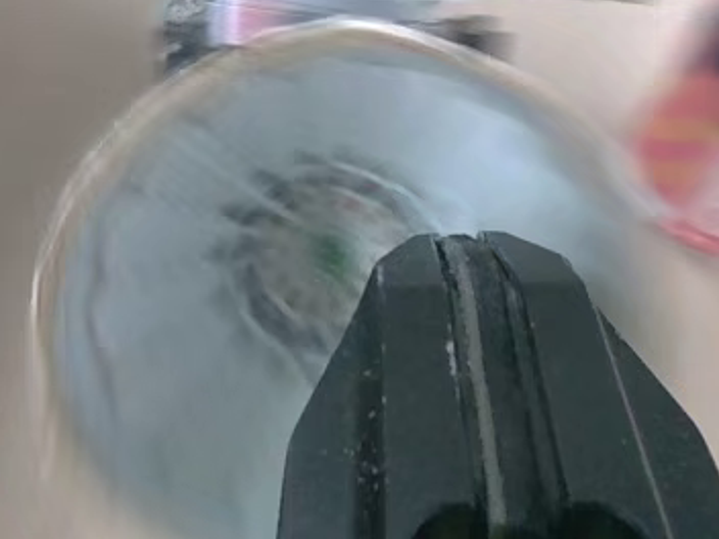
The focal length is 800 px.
camera depth of the spot at (248, 246)	13.9cm
nearer item, the spot at (619, 350) vs the spot at (664, 92)	the spot at (619, 350)
the spot at (262, 194) distance from lens	13.7cm
camera depth of the spot at (530, 354)	6.9cm
